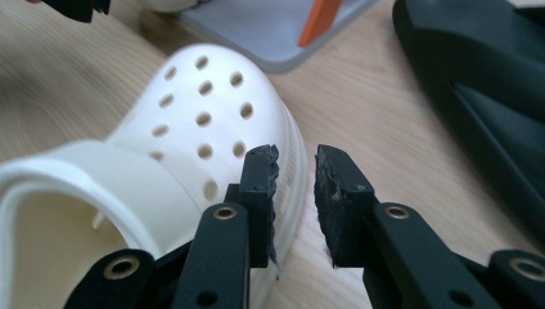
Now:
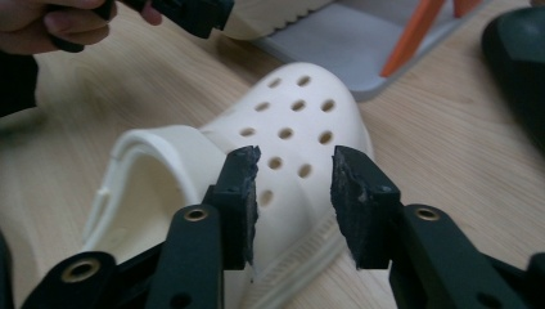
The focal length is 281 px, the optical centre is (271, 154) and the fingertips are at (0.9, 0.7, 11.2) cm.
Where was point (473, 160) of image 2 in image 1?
[380, 125]
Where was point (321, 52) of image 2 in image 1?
[242, 23]
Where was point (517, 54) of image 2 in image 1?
[420, 23]
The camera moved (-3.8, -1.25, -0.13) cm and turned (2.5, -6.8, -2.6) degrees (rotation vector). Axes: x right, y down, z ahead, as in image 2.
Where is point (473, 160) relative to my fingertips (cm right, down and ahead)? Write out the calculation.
Same point in image 1: (380, 125)
Lens distortion: small
With the camera's turn undone = (380, 125) rotated by (-2.5, 6.8, 2.6) degrees = (421, 142)
Shift in x = 421 − 473 = -52 px
Pixels from centre = 421 − 271 = 150 px
Depth = (focal length × move right − pixels from centre × move ahead) ÷ shift = (281 × (-3.8) − 150 × (-0.13)) ÷ (-52) = (-1067.8 − (-19.5)) ÷ (-52) = -1048.3 ÷ (-52) = 20.2 cm
Right of the camera ≈ 14.7 cm
Down from the camera ≈ 0.4 cm
From the fingertips = (right, down, depth) − fingertips = (14.7, 0.4, 20.2) − (0.9, 0.7, 11.2) = (13.8, -0.3, 9.0) cm
Is that point where the fingertips would close? no
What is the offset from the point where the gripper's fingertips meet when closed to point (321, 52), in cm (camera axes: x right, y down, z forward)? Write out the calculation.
Same point in image 1: (242, 23)
Lens distortion: small
With the camera's turn undone = (242, 23) rotated by (-2.5, 6.8, 2.6) degrees = (281, 38)
Shift in x = 281 − 321 = -40 px
Pixels from centre = 281 − 271 = 10 px
Depth = (focal length × move right − pixels from centre × move ahead) ÷ shift = (281 × (-3.8) − 10 × (-0.13)) ÷ (-40) = (-1067.8 − (-1.3)) ÷ (-40) = -1066.5 ÷ (-40) = 26.7 cm
Right of the camera = (x − centre x) × depth ÷ focal length = (321 − 271) × 26.7 ÷ 281 = 4.8 cm
Down from the camera = (y − centre y) × depth ÷ focal length = (52 − 154) × 26.7 ÷ 281 = -9.7 cm
From the fingertips = (right, down, depth) − fingertips = (4.8, -9.7, 26.7) − (0.9, 0.7, 11.2) = (3.9, -10.4, 15.5) cm
Is that point where the fingertips would close? no
